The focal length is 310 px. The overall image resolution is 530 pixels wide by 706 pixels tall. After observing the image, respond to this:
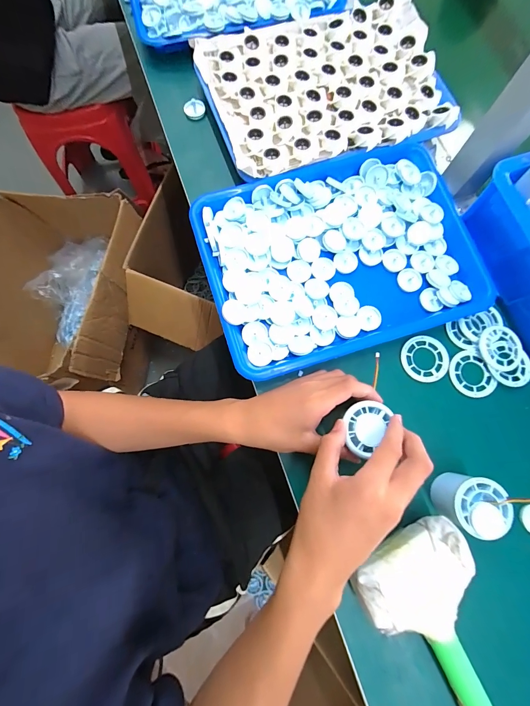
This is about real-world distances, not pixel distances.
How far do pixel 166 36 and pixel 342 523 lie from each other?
27.03 inches

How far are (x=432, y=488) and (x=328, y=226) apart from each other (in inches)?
13.48

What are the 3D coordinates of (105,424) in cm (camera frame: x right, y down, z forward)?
(-18.0, 8.1, 34.7)

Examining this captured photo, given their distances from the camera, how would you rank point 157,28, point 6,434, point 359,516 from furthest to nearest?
1. point 157,28
2. point 6,434
3. point 359,516

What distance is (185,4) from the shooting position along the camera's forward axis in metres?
0.469

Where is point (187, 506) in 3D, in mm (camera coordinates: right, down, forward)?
(-112, 222, 444)

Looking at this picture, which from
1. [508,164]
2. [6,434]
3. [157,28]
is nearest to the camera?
[6,434]

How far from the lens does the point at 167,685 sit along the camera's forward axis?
0.276 meters

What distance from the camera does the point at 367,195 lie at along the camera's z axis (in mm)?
409

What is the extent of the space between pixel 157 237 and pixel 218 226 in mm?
518

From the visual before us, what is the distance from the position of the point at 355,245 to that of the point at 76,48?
858 mm

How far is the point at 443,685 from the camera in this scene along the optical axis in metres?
0.299

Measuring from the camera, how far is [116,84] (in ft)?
2.569

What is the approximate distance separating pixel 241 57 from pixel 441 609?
28.12 inches

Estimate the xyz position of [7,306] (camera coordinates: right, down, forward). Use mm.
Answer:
(-895, -161, 1070)

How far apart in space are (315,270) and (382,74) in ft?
1.026

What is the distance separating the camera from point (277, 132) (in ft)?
1.394

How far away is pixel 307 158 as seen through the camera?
0.411 metres

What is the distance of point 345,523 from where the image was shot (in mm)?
248

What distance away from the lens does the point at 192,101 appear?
46.4 cm

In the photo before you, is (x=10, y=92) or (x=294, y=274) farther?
(x=10, y=92)

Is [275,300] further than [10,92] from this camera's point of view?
No
